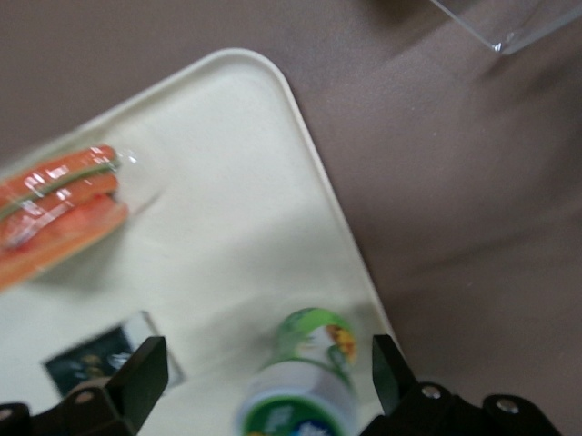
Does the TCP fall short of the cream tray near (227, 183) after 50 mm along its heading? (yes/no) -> yes
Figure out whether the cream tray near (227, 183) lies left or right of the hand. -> left
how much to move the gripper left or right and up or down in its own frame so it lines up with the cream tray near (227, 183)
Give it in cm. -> left by 3.2 cm; up by 6.7 cm
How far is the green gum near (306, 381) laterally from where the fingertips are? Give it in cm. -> right by 1.4 cm
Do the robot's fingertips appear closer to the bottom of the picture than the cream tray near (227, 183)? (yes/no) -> yes
